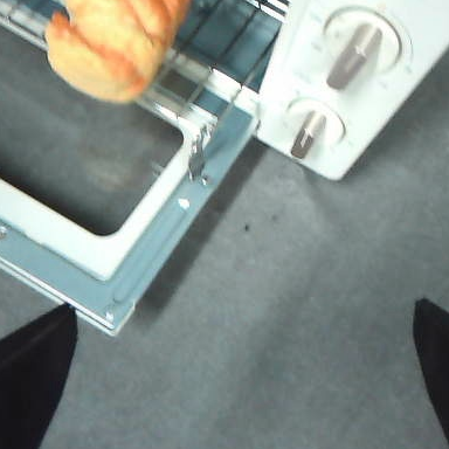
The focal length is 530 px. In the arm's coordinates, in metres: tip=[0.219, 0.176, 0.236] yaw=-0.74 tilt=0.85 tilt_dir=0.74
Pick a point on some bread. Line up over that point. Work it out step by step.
Bread: pixel (125, 8)
Where the gripper would land: (208, 406)
Gap right in the image ≈ -0.055 m
Gap up in the image ≈ 0.177 m
Image right, in the arm's axes = (cos(yaw), sin(yaw)) = (cos(-0.74), sin(-0.74)) = (0.738, -0.674)
Image up, in the arm's axes = (-sin(yaw), cos(yaw)) = (0.674, 0.738)
Move = gap right × image right + gap up × image up = -0.055 × (0.738, -0.674) + 0.177 × (0.674, 0.738) = (0.079, 0.168) m
Target = tip + move = (0.219, 0.176) + (0.079, 0.168) = (0.298, 0.344) m
Distance to move = √(0.079² + 0.168²) = 0.186 m
Lined up already (within 0.02 m)? 0.186 ≥ 0.02, so no
